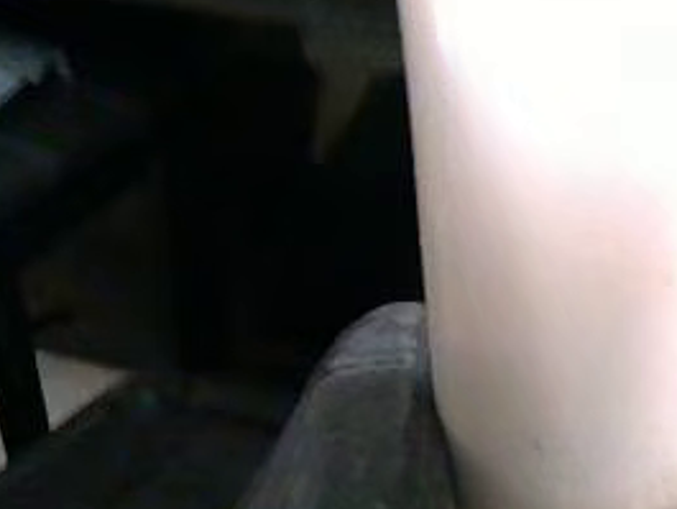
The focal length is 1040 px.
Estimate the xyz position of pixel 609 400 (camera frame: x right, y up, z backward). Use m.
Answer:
(0.016, -0.009, -0.060)

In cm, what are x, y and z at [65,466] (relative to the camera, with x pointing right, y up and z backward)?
(-23.7, -18.7, -92.5)

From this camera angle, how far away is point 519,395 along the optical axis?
62 mm

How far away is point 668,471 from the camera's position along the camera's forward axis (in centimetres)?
6.2

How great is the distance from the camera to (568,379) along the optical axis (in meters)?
0.060

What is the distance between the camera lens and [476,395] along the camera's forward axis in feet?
0.213

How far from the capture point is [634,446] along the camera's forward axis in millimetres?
61

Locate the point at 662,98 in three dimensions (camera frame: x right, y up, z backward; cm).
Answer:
(1.8, 0.8, -5.5)

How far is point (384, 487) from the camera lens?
0.207 feet

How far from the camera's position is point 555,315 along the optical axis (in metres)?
0.059

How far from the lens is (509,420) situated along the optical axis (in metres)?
0.063

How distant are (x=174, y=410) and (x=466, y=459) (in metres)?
0.941

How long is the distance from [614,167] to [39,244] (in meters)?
0.898

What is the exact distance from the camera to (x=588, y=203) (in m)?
0.057
